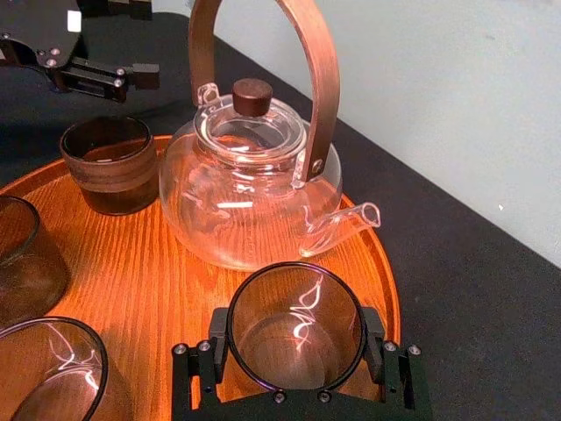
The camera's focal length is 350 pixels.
Depth reading at the spot at pixel <242, 116>? Tell me briefly.
It's 0.233 m away.
What distance separates the spot at pixel <387, 379> from the spot at pixel <452, 272>? Tell me briefly.
Straight line: 0.177 m.
Roughly how much farther back than the spot at pixel <387, 379> is the spot at pixel <452, 272>? Tell me briefly.
Approximately 0.145 m.
Checking: how far is the spot at pixel <433, 110> from my camera right now? Tell me briefly.
Roughly 0.353 m.
Camera-wise, the spot at pixel <316, 35> or the spot at pixel <49, 179>, which is closer? Tell me briefly.
Looks like the spot at pixel <316, 35>.
Let me check the distance from the spot at pixel <316, 35> to the spot at pixel <242, 116>. Tell me briefly.
0.080 m or so.
How far away does the spot at pixel <418, 117> sit from the point where this was shot? Tell me briefly.
About 0.370 m.
How far do you reckon the spot at pixel <418, 117> is from the spot at pixel <49, 179>? Tell me briefly.
Around 0.372 m.
